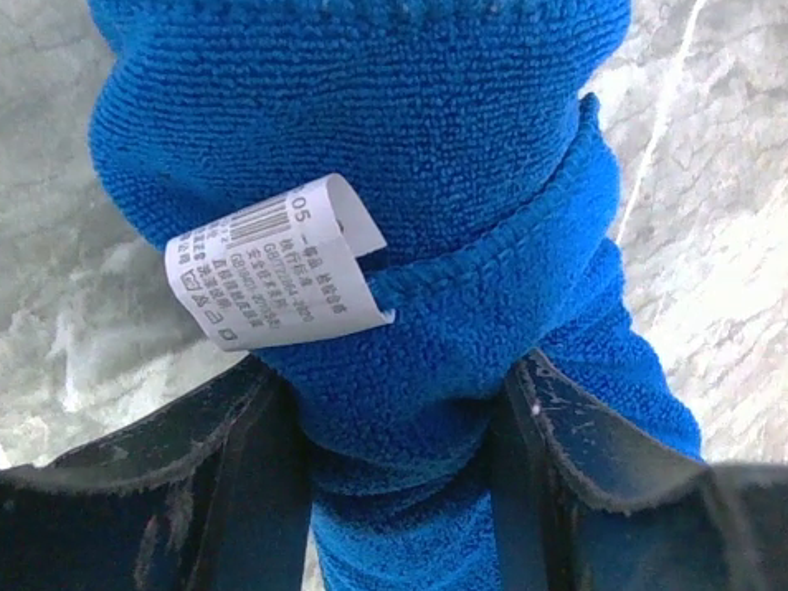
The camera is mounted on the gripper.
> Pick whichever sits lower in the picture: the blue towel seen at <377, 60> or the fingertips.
The fingertips are lower in the picture.
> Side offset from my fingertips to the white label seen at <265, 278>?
1.7 cm to the left, roughly.
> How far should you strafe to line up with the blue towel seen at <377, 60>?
Close to 0.1 cm to the left.
